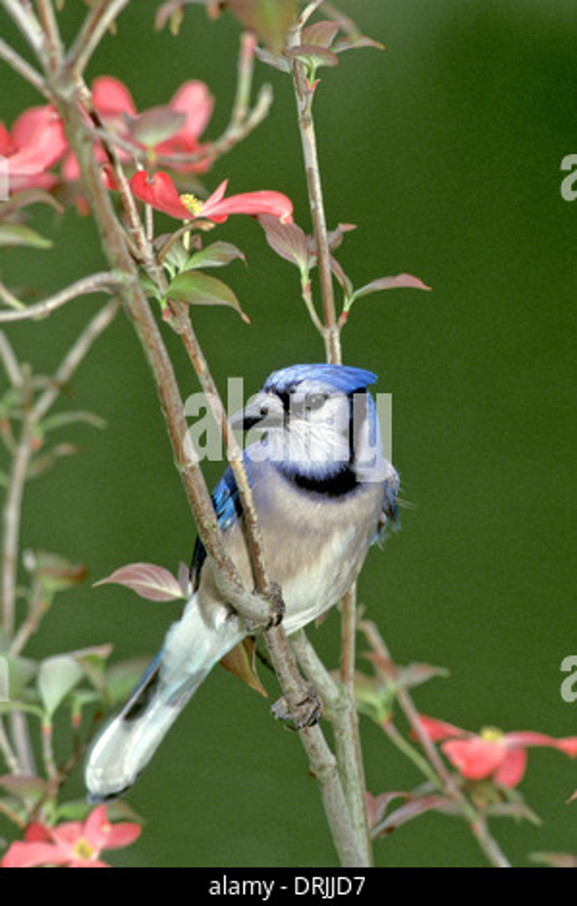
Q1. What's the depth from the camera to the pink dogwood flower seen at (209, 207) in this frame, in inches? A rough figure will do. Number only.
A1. 29

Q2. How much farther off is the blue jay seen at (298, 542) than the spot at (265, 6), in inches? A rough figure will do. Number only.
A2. 13

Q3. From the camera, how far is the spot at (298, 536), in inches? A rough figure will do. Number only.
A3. 36

